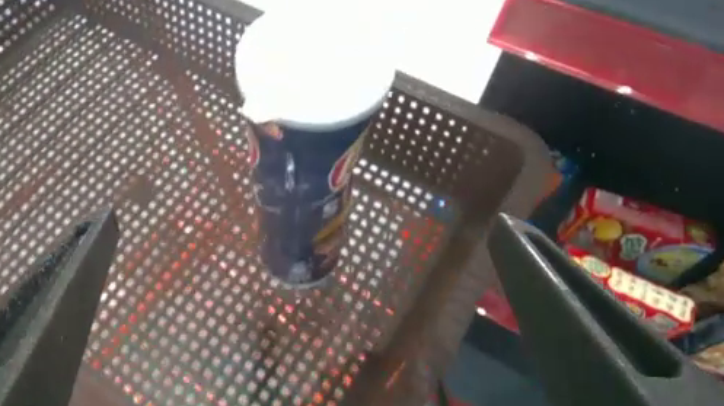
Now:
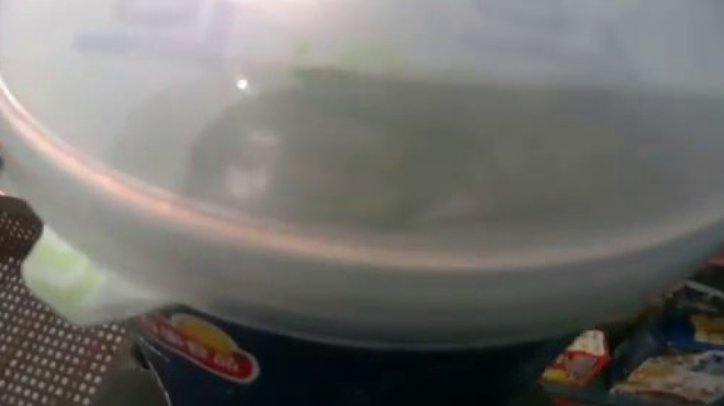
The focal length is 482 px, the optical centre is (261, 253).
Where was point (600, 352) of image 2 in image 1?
[685, 318]
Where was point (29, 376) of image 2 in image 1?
[111, 151]
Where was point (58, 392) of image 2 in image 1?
[140, 172]
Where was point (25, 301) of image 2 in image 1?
[119, 80]
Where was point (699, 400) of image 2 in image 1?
out of view
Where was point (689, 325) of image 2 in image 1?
out of view
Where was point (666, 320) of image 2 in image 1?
out of view
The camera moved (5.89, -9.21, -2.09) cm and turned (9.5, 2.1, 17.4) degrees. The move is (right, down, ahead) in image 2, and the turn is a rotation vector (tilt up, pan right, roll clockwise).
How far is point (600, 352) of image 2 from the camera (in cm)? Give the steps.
Match in image 1: (685, 318)
Lens distortion: small
With the camera's turn undone = (685, 318) rotated by (-9.5, -2.1, -17.4) degrees = (672, 270)
Parallax in y = 270 − 352 = -82 px
Pixels from centre = 270 − 253 = 17 px
Depth = (focal length × move down − pixels from centre × move ahead) / parallax = (482 × (-9.21) − 17 × (-2.09)) / (-82) = (-4439.22 − (-35.53)) / (-82) = -4403.69 / (-82) = 53.7 cm
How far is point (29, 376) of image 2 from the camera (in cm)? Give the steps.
Match in image 1: (111, 151)
Lens distortion: small
With the camera's turn undone = (111, 151) rotated by (-9.5, -2.1, -17.4) degrees = (82, 282)
Parallax in y = 282 − 376 = -94 px
Pixels from centre = 282 − 253 = 29 px
Depth = (focal length × move down − pixels from centre × move ahead) / parallax = (482 × (-9.21) − 29 × (-2.09)) / (-94) = (-4439.22 − (-60.61)) / (-94) = -4378.61 / (-94) = 46.6 cm
